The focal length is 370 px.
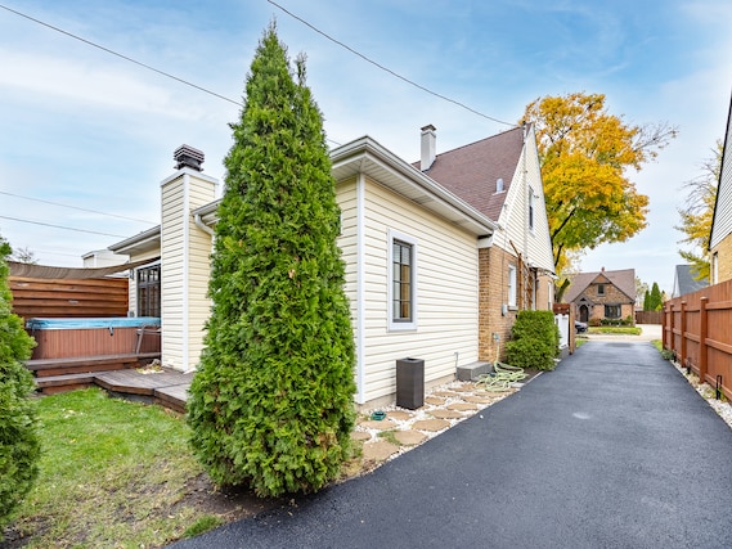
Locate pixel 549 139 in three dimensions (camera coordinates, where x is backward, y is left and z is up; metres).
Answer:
(-16.24, -8.12, 5.96)

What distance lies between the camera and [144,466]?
11.5 ft

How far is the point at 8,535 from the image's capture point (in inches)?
95.2

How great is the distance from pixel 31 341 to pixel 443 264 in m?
6.10

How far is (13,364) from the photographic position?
2171 millimetres

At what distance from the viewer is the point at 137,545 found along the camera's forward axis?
7.68 ft

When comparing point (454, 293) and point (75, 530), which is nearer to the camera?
point (75, 530)

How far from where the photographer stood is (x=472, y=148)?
1225 centimetres

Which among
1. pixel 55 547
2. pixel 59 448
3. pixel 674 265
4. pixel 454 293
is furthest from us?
pixel 674 265

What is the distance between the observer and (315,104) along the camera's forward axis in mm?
3345

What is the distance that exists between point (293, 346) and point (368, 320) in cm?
239

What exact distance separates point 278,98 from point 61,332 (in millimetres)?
6879

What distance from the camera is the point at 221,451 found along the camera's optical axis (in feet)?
9.43

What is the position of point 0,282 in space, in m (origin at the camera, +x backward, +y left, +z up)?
(-2.23, 2.16, -0.04)

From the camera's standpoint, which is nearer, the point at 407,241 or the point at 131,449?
the point at 131,449

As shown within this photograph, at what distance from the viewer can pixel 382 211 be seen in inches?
217

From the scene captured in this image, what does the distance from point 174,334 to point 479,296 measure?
21.8ft

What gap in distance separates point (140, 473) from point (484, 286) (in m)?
7.28

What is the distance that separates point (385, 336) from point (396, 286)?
2.91 feet

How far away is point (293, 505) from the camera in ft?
9.35

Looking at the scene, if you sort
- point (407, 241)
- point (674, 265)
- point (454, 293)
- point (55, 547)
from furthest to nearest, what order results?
point (674, 265) > point (454, 293) > point (407, 241) > point (55, 547)

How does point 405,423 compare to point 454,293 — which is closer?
point 405,423

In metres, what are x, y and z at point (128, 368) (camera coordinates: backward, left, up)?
(-7.58, 4.81, -1.90)
